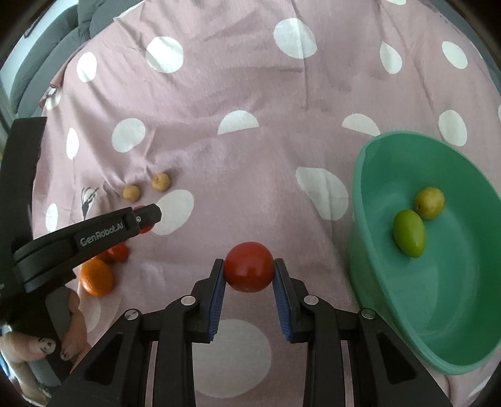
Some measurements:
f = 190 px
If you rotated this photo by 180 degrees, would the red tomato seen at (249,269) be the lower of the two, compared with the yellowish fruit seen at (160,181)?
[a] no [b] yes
[a] no
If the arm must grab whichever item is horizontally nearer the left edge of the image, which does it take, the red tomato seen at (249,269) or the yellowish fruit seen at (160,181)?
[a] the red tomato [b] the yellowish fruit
[b] the yellowish fruit
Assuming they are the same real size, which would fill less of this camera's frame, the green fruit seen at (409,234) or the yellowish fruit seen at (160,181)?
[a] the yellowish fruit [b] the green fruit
[a] the yellowish fruit
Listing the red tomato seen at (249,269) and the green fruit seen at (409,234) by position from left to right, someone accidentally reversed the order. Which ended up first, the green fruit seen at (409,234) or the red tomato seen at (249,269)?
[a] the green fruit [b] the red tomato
[a] the green fruit
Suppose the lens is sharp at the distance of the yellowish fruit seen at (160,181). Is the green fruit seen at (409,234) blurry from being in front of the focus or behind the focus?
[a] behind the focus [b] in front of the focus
[b] in front of the focus
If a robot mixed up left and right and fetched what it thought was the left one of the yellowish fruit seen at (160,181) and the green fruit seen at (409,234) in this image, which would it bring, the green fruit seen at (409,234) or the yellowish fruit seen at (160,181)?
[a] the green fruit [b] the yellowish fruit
[a] the green fruit
